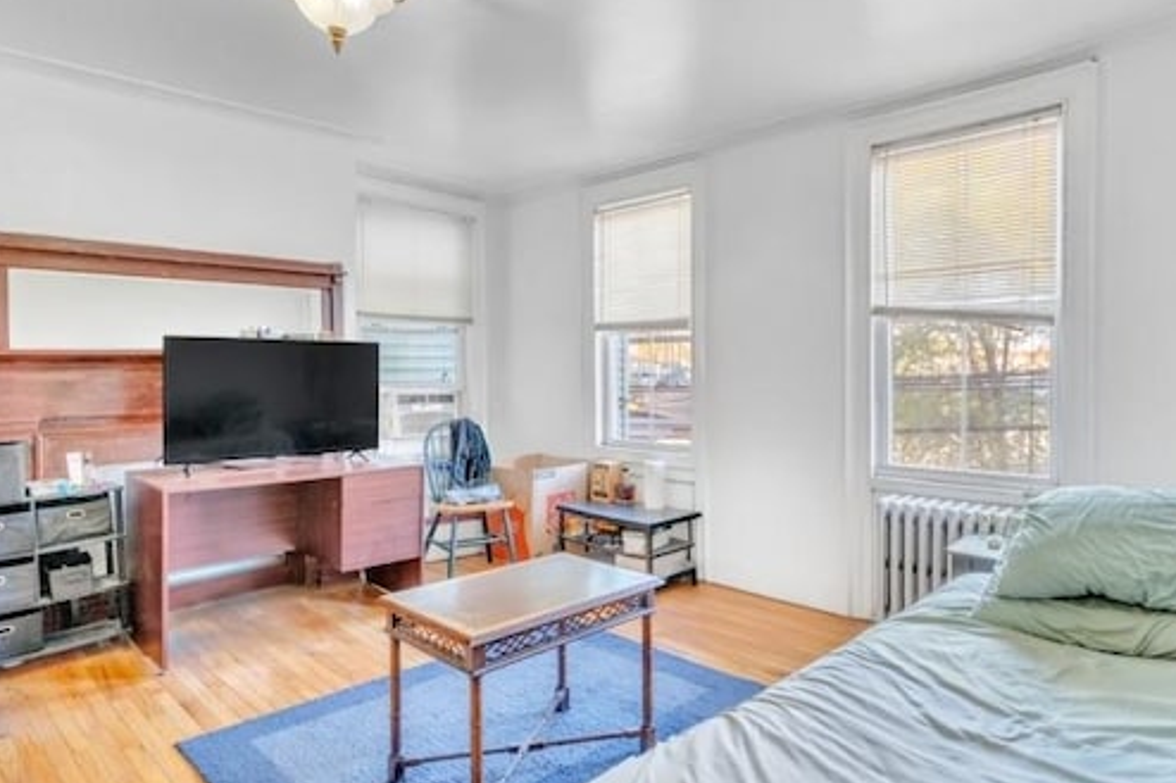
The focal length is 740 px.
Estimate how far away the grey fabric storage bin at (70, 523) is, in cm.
316.4
